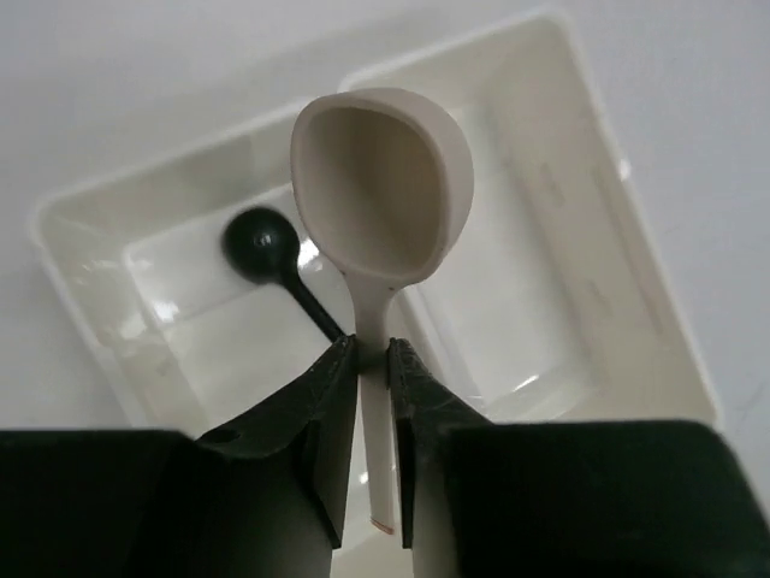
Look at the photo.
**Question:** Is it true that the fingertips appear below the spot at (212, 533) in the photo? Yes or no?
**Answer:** no

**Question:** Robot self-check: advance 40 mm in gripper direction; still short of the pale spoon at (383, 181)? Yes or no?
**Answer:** no

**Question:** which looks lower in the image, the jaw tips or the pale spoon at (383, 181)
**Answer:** the jaw tips

